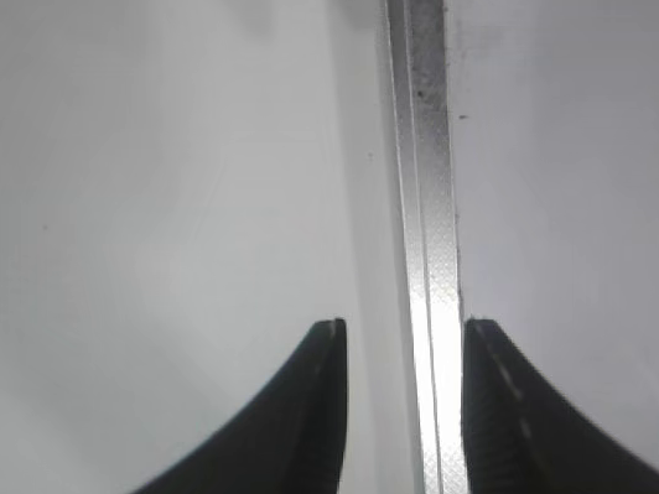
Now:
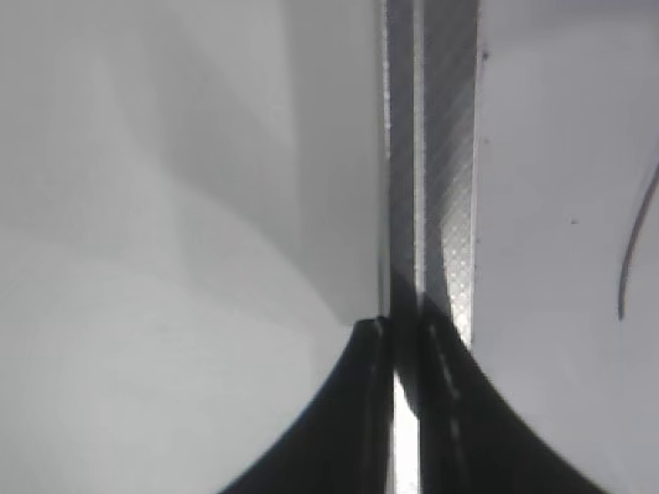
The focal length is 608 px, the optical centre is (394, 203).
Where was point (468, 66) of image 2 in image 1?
out of view
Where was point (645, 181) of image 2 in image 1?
out of view
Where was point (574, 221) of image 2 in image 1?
out of view
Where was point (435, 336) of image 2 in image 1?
on the gripper
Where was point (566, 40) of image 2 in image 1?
out of view
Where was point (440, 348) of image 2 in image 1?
on the gripper
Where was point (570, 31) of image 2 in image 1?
out of view
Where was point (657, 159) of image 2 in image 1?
out of view
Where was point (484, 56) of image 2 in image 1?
out of view
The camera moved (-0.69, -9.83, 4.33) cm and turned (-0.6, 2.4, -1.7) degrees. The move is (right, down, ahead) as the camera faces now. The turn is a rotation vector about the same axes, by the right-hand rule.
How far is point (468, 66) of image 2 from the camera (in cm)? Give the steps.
In image 1: out of view, so can't triangulate
Estimated depth: about 10.2 cm
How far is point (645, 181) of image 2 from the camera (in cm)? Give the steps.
In image 1: out of view, so can't triangulate
Estimated depth: about 11.6 cm
